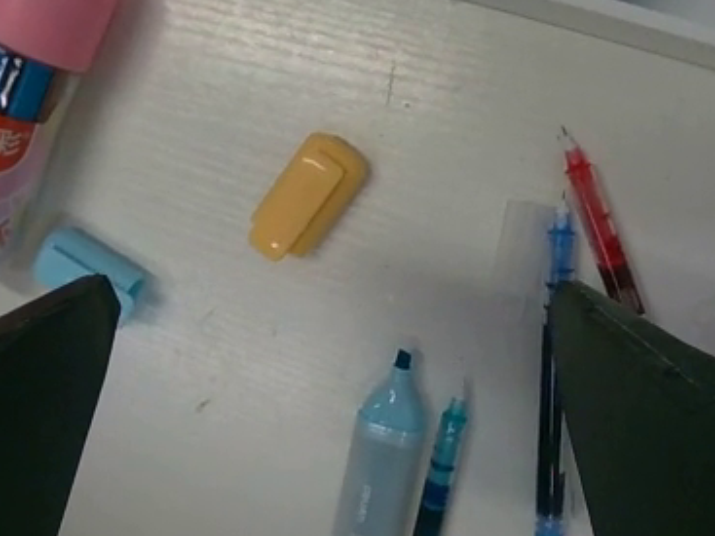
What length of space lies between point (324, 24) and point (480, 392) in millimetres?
139

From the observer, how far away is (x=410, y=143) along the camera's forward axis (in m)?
0.260

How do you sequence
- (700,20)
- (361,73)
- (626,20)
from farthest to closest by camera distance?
1. (361,73)
2. (700,20)
3. (626,20)

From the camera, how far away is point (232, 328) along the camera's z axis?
286mm

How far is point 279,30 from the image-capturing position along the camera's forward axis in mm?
263

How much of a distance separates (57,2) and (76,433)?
0.165 m

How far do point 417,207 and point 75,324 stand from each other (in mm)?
150

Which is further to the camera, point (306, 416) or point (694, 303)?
point (306, 416)

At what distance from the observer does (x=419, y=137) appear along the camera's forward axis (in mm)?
259

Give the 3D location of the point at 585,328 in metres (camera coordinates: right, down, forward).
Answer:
(0.038, 0.010, 0.130)

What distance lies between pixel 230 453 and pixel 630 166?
0.178 meters

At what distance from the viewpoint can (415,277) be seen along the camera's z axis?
268 mm

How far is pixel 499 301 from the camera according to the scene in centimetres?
26.2

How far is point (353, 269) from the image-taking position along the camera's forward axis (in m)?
0.272

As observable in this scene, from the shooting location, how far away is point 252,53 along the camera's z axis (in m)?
0.266

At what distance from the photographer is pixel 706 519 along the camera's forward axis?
0.087m

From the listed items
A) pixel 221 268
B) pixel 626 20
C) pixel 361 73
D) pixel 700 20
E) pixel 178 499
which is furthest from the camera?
pixel 178 499

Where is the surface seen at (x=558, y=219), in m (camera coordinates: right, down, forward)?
(0.066, -0.016, 0.252)

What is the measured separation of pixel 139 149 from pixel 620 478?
0.218 m

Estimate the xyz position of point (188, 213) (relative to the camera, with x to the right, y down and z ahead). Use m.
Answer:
(-0.063, -0.020, 0.282)

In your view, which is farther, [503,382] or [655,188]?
[503,382]

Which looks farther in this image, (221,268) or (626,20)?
(221,268)
